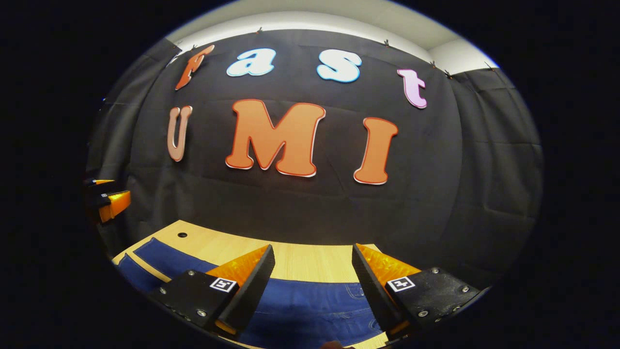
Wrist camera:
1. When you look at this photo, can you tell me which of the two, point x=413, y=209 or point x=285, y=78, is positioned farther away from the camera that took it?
point x=413, y=209
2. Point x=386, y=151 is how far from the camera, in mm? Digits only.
581
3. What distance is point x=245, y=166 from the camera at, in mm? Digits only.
535
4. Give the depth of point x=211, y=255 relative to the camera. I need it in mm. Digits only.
444
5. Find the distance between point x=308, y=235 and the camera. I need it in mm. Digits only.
667
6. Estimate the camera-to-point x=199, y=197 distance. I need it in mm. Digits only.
573
